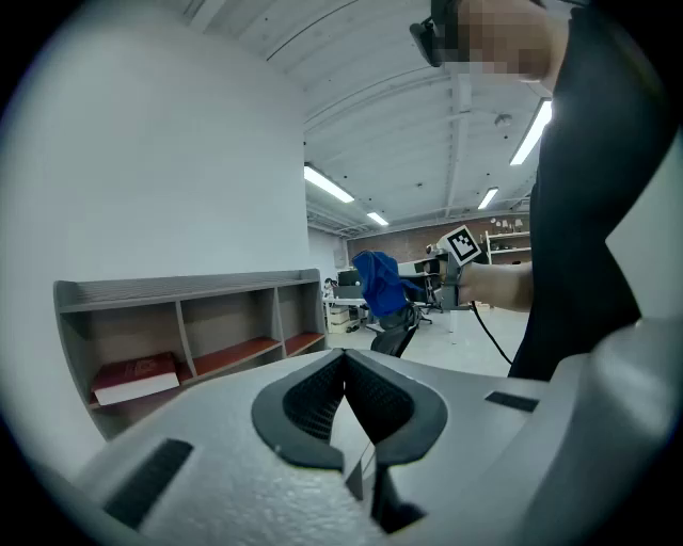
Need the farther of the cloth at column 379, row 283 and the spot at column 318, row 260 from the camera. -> spot at column 318, row 260
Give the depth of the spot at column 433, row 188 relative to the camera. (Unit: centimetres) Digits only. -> 308
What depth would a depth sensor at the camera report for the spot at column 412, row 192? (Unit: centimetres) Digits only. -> 330
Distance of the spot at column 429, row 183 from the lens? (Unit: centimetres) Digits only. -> 292
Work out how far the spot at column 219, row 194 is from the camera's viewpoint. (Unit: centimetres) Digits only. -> 49
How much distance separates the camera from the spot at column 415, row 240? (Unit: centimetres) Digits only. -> 457
